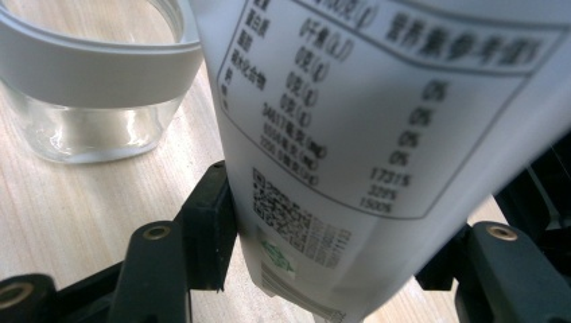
Seen from the camera, the surface at column 41, row 82 lies at a depth of 3.7 inches.
The camera is separated from the surface at column 50, row 193 by 6.0 inches.
Seen from the camera, the surface at column 116, row 18 lies at a depth of 8.2 inches.
Measured in 3D, the distance from the surface at column 217, row 275 to the surface at column 116, row 18 is 8.4 inches.
Between the surface at column 41, row 82 and the surface at column 439, row 117, the distance is 4.6 inches.
The picture puts the surface at column 138, row 250 at a depth of 2.4 inches.
The depth at the surface at column 439, row 117 is 1.5 inches.
